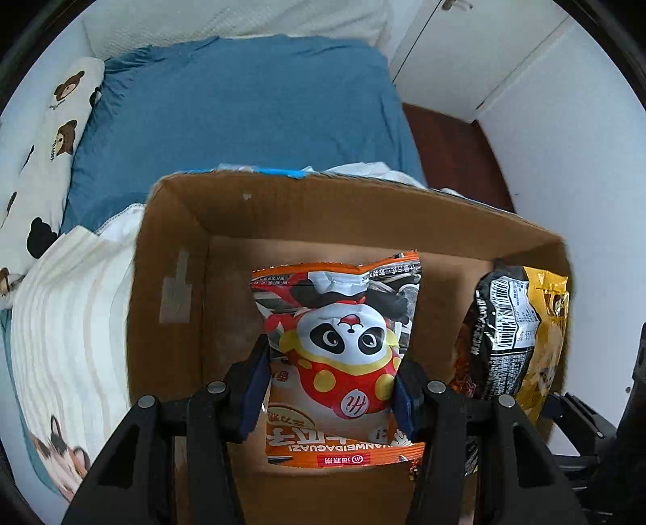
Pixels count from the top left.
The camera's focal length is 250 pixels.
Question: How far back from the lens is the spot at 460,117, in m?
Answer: 1.545m.

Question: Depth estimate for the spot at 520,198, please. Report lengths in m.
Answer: 1.337m.

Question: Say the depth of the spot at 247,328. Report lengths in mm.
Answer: 185mm.

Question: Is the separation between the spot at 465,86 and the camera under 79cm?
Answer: No.

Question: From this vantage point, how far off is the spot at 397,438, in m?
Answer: 0.084m.

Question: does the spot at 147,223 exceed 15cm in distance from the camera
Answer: No.

